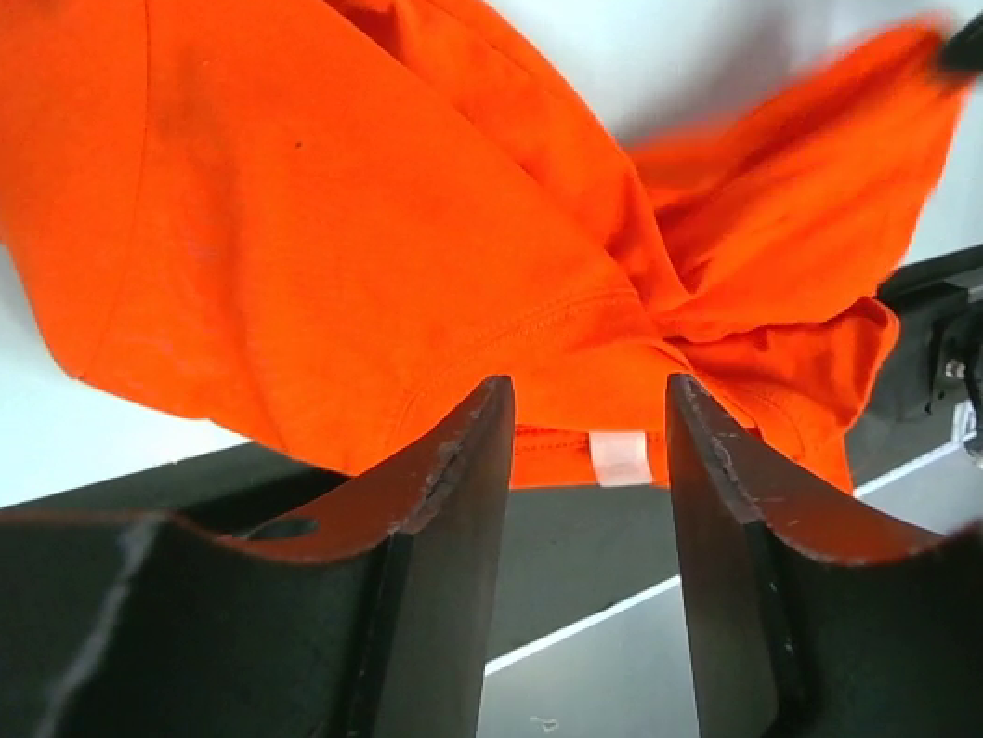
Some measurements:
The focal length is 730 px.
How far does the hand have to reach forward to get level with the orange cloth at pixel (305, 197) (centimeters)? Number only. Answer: 8.5
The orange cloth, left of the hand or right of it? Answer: left
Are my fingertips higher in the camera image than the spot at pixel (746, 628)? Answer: yes
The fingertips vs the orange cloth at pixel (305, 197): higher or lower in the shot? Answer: lower
